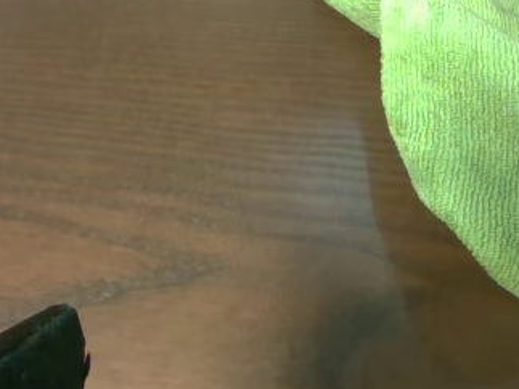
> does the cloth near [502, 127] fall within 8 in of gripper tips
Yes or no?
yes
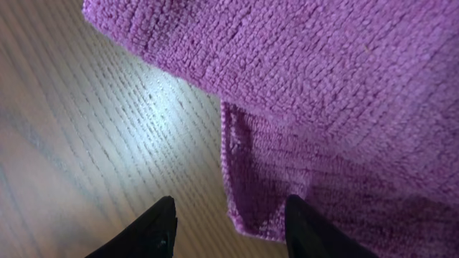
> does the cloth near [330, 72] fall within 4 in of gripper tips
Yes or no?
yes
